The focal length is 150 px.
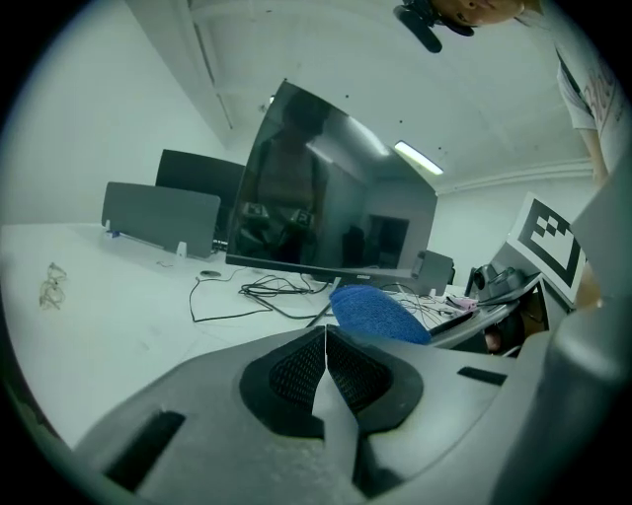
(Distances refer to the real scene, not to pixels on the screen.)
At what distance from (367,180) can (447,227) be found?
3961 mm

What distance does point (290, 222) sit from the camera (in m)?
0.262

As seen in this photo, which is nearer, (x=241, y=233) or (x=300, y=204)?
(x=241, y=233)

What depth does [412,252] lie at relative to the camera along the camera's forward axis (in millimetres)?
456

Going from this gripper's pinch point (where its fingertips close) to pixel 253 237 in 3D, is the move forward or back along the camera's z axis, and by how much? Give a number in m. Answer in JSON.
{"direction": "forward", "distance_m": 0.128}

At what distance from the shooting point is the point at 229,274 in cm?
44.3

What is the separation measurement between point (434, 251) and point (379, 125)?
3113 mm

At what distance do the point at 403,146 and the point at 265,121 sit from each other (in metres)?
2.794

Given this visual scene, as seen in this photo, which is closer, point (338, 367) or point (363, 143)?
point (338, 367)

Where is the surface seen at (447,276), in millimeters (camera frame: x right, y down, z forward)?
(743, 143, 722)

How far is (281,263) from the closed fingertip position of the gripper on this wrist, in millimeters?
182

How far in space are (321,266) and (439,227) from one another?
418.4 cm

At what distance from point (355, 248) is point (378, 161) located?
8.75 inches

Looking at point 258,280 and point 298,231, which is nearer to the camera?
point 298,231

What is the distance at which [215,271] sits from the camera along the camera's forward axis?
1.410ft

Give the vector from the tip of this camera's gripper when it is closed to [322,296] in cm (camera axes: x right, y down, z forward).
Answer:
(-0.5, 8.6, 35.3)

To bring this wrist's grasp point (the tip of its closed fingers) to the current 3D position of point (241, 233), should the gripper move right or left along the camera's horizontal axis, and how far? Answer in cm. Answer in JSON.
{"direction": "left", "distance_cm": 13.9}

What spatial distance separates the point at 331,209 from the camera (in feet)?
0.958

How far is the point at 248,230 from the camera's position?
23.2cm

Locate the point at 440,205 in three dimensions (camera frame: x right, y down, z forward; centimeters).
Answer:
(308.5, -121.6, 317.4)

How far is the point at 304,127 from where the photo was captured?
0.229m

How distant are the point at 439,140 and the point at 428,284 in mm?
3196

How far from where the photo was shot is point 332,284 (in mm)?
589

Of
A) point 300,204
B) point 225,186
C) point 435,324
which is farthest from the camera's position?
point 225,186

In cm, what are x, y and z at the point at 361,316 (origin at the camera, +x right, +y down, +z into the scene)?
(3.9, 6.1, 13.4)

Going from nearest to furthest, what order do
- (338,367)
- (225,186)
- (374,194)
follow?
(338,367) < (374,194) < (225,186)

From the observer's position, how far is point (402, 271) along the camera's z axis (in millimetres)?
448
